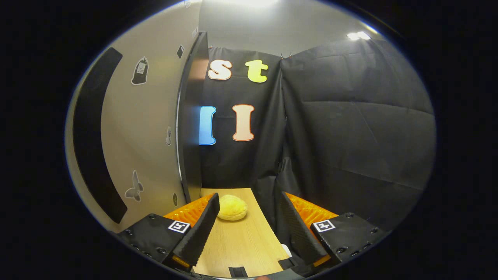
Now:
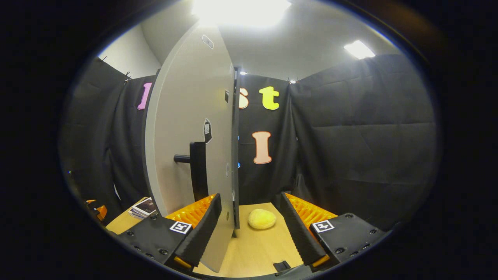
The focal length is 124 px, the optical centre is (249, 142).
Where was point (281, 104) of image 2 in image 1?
[270, 78]
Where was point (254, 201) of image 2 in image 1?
[230, 185]
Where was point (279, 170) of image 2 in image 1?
[263, 151]
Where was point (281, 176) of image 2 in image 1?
[265, 158]
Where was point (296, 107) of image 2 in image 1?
[286, 81]
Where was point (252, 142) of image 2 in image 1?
[232, 116]
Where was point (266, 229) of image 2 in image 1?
[235, 221]
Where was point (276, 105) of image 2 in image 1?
[263, 78]
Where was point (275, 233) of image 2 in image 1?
[245, 227]
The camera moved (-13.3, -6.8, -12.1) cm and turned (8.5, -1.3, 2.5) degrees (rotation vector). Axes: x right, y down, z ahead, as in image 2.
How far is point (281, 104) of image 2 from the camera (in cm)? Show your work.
In image 1: (270, 78)
Lens distortion: too large to triangulate
Depth by eye ≈ 108.4 cm
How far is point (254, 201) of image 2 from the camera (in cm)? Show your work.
In image 1: (230, 185)
Lens distortion: too large to triangulate
Depth by eye ≈ 97.8 cm
